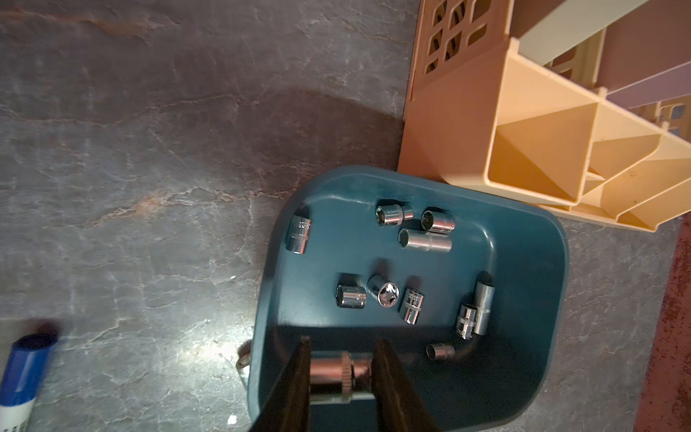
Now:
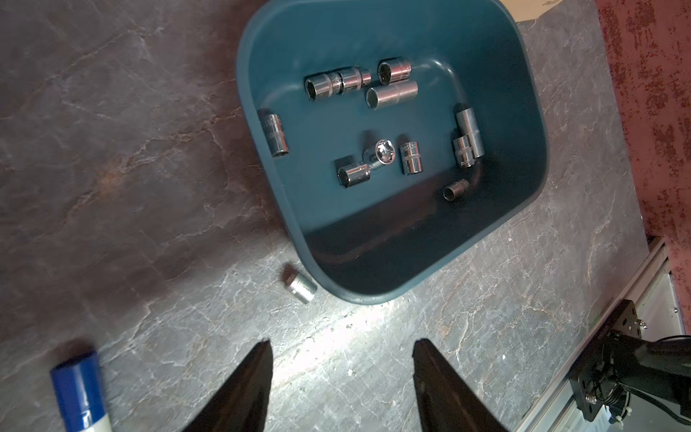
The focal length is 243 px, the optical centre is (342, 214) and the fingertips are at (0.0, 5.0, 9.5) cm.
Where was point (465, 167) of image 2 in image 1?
[460, 337]
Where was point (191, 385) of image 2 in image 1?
[114, 403]
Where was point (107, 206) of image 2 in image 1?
[134, 225]
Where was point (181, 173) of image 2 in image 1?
[207, 225]
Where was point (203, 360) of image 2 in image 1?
[136, 388]
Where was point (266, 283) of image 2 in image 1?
[224, 350]
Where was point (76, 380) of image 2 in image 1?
[28, 361]
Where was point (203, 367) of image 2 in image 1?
[133, 393]
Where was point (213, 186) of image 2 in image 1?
[226, 247]
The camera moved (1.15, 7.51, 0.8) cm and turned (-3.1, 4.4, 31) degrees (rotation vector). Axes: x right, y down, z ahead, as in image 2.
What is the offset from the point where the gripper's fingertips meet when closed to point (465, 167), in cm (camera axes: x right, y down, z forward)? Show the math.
Match in image 1: (460, 337)
Lens distortion: small, but non-square pixels can throw off triangulation
Depth ≈ 25.7 cm
Right of the camera ≈ 13.0 cm
Down from the camera ≈ -4.6 cm
From the fingertips = (right, down, depth) - fingertips = (13.0, -4.6, 25.7) - (0.0, 5.0, 9.5) = (13.0, -9.6, 16.2) cm
Is that point where the fingertips would close? no
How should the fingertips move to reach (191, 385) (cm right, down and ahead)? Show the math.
Match in image 1: (114, 403)
Lens distortion: small
With the camera's turn undone = (114, 403) rotated by (3.1, -4.4, -31) degrees = (222, 487)
Parallax in y = 487 - 385 = 102 px
Pixels from centre = 487 - 214 = 273 px
Depth = (focal length * move down - pixels from centre * move ahead) / parallax = (243 * 7.51 - 273 * 0.8) / 102 = (1824.93 - 218.4) / 102 = 1606.53 / 102 = 15.8 cm
Right of the camera ≈ -9.9 cm
Down from the camera ≈ 10.5 cm
From the fingertips = (right, down, depth) - fingertips = (-9.9, 10.5, 15.8) - (0.0, 5.0, 9.5) = (-9.9, 5.5, 6.3) cm
Is that point where the fingertips would close? no
